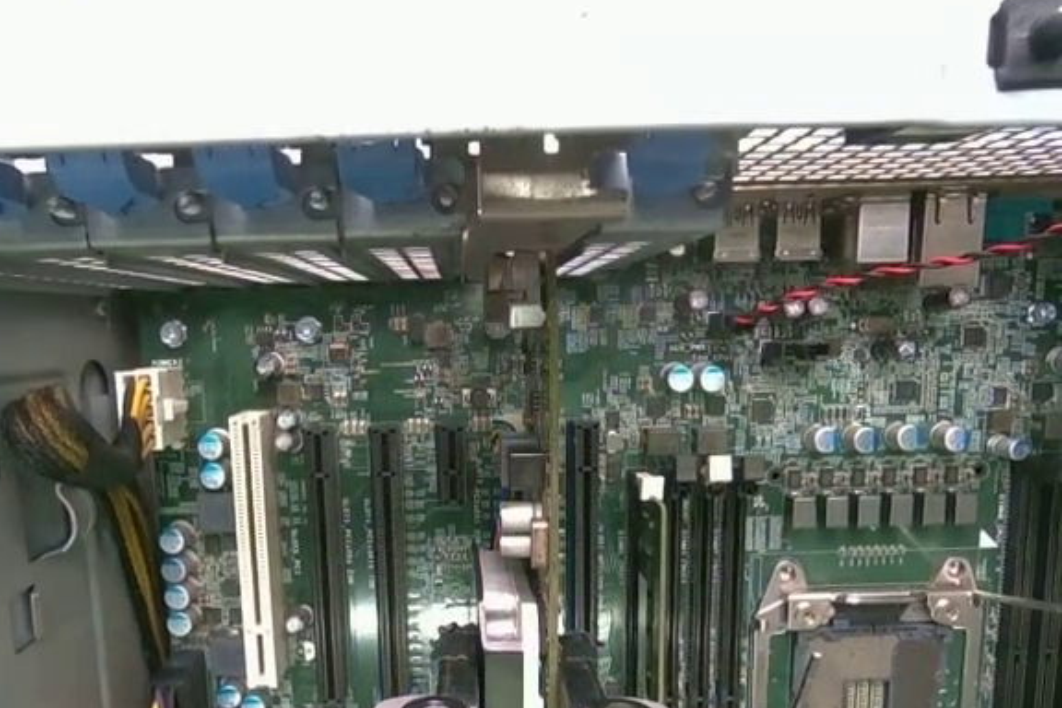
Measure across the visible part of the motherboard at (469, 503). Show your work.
Actual size ~ 27.7 cm
Edges: (157, 491), (1010, 525)
Size in the image = sqrt((1010 - 157)**2 + (525 - 491)**2) = 854 px
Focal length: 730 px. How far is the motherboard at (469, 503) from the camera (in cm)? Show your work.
Distance from the camera = focal length * actual size / size in the image = 730 * 27.7 / 854 = 23.7 cm
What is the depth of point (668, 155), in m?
0.101
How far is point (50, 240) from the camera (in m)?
0.115
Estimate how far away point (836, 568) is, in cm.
23.6
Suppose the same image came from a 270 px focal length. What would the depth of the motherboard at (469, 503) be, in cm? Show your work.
Distance from the camera = focal length * actual size / size in the image = 270 * 27.7 / 854 = 8.8 cm
